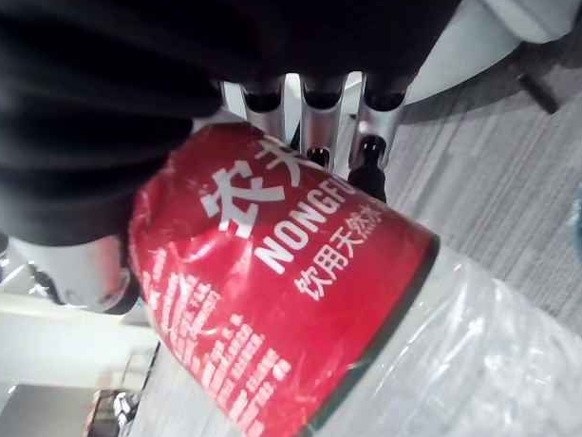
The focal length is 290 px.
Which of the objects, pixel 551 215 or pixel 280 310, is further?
pixel 551 215

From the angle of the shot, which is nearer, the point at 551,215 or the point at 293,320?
the point at 293,320

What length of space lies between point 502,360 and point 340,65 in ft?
0.25

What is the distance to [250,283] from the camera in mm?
70

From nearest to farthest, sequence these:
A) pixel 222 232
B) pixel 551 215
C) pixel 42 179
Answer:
pixel 42 179, pixel 222 232, pixel 551 215

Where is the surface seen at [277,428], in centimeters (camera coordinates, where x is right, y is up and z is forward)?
(-0.3, -4.9, 6.6)

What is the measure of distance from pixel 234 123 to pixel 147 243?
0.04 meters

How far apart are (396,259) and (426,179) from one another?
796 millimetres

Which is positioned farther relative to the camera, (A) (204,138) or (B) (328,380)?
(A) (204,138)

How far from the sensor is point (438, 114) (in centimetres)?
81.8

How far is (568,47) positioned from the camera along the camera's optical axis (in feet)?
1.79

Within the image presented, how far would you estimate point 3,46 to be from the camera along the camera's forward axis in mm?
37

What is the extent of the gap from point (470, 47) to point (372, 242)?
57.9 cm

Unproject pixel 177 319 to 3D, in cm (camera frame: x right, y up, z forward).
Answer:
(-3.0, -2.7, 7.6)

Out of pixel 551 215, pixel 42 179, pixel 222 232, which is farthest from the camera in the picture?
pixel 551 215

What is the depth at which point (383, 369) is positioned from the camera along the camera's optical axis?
0.208 feet

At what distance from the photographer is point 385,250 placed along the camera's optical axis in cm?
7.3

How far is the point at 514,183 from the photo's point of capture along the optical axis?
57.6 cm

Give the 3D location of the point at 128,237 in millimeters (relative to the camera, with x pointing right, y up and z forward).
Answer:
(-46, -5, 80)

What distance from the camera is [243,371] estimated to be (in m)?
0.07

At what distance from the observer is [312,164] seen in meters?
0.09

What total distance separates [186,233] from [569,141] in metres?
0.68

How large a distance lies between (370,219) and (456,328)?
0.03m
